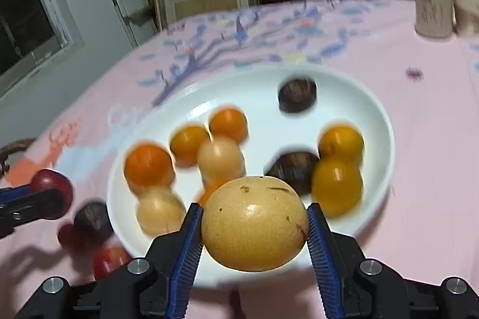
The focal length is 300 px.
Is it wrong to say that the red tomato at (108, 258) sits right of the pale yellow fruit at (255, 219) from the camera's point of view?
(a) no
(b) yes
-> (b)
For an observer way out past the orange fruit at (148, 167) and the pale yellow fruit at (255, 219), facing the camera, which would be the background object, the orange fruit at (148, 167) or the pale yellow fruit at (255, 219)?
(a) the orange fruit
(b) the pale yellow fruit
-> (b)
Which of the orange fruit at (148, 167) or the pale yellow fruit at (255, 219) does not have the other one to its right, from the camera's view?
(a) the orange fruit
(b) the pale yellow fruit
-> (b)
Advising a photographer using on-camera flash on two matching objects: which risks being overexposed, the pale yellow fruit at (255, 219) or the orange fruit at (148, 167)?
(a) the pale yellow fruit
(b) the orange fruit
-> (a)
